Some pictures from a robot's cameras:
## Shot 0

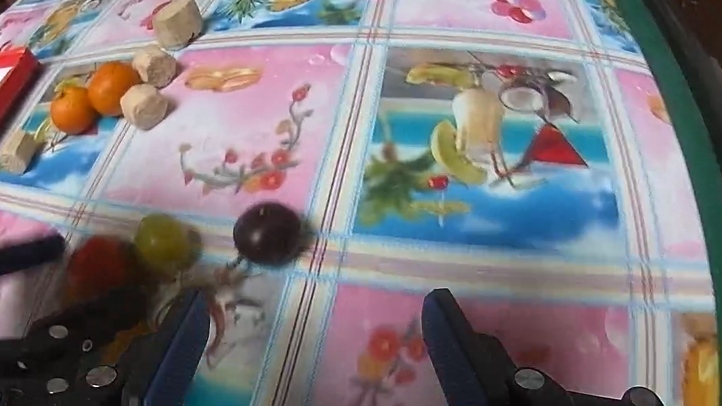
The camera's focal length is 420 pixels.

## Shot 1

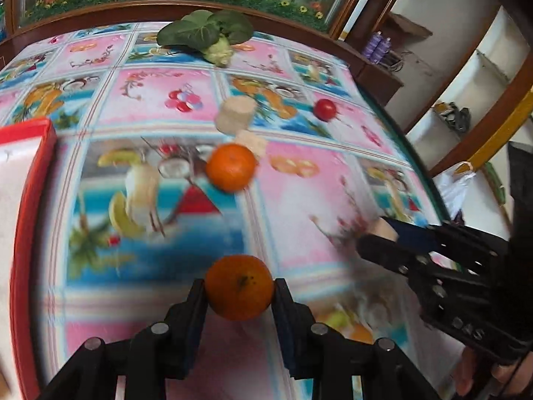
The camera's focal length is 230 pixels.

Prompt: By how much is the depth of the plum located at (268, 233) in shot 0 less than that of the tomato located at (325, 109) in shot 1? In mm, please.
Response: 93 millimeters

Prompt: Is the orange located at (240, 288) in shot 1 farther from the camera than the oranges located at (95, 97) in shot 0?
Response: No

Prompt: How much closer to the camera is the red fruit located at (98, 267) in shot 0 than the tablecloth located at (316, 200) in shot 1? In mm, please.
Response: 31 millimeters

